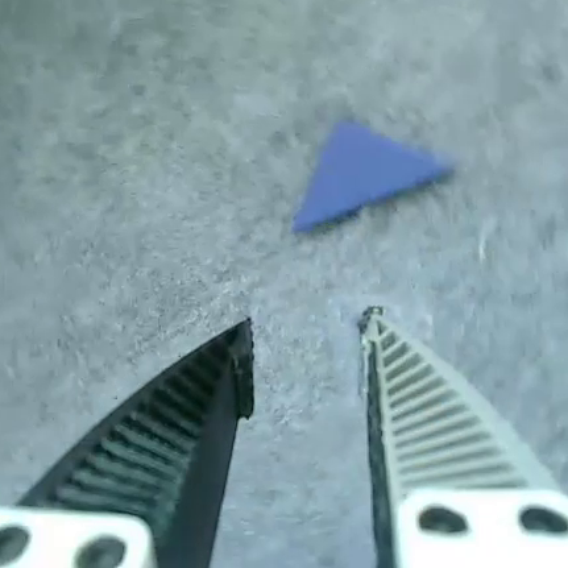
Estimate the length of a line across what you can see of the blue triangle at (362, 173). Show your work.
True size ≈ 3.2 cm
Endpoints: (343, 123), (373, 202)
Size in the image = √((373 - 343)² + (202 - 123)²) = 85 px
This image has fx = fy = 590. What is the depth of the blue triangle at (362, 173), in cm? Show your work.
Distance = focal length × true size / size in the image = 590 × 3.2 / 85 = 22.2 cm
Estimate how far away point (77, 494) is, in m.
0.082
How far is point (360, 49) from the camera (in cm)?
21.7
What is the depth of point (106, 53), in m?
0.235
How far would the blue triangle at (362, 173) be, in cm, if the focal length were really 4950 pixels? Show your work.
Distance = focal length × true size / size in the image = 4950 × 3.2 / 85 = 186.4 cm
